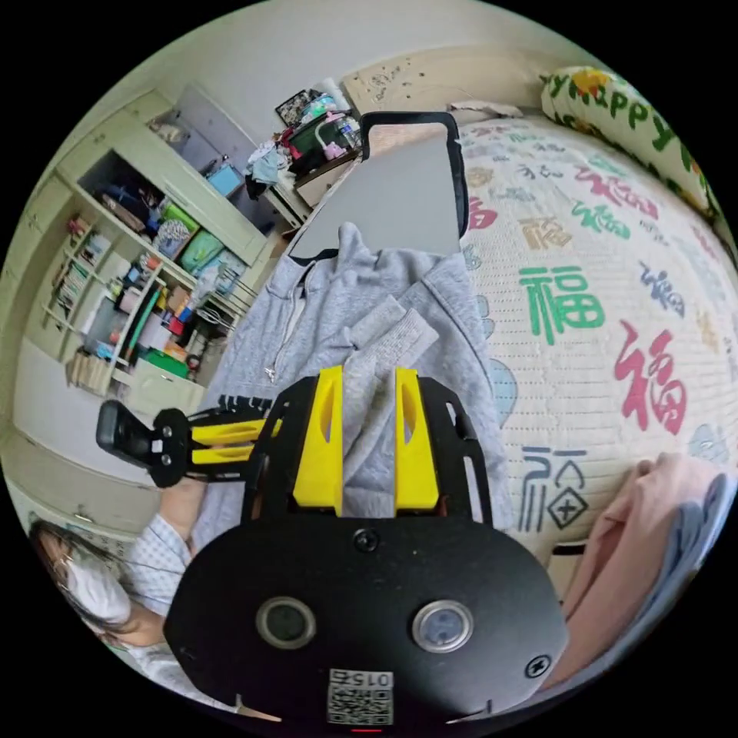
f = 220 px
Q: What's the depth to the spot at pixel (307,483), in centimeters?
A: 6.3 centimeters
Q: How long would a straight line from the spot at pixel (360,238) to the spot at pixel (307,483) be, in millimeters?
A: 390 millimeters
